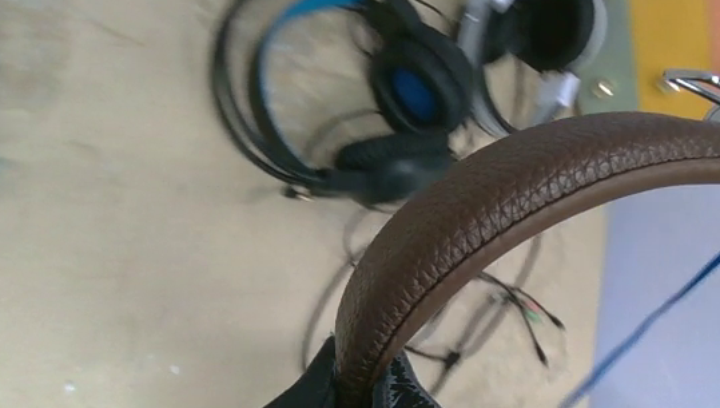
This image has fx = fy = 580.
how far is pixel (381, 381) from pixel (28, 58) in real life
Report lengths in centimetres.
36.5 centimetres
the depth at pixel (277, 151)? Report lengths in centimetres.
43.4 centimetres
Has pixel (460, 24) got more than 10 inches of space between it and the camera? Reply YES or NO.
YES
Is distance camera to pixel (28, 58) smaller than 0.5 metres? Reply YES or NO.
YES
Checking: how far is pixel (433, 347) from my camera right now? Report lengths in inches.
23.9 inches
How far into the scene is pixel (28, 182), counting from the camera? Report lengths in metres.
0.378 metres
